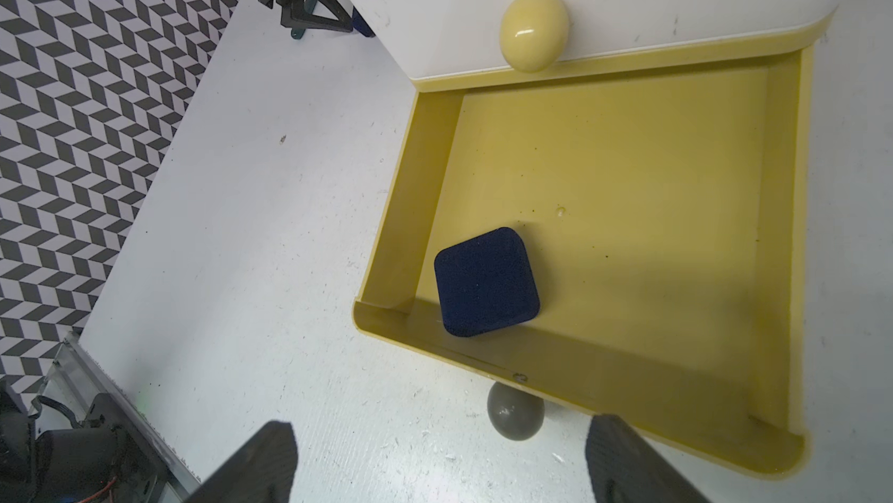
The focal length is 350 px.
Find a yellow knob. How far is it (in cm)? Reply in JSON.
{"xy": [535, 21], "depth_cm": 14.1}
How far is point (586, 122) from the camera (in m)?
0.23
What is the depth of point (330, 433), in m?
0.26
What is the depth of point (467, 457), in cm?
20.9
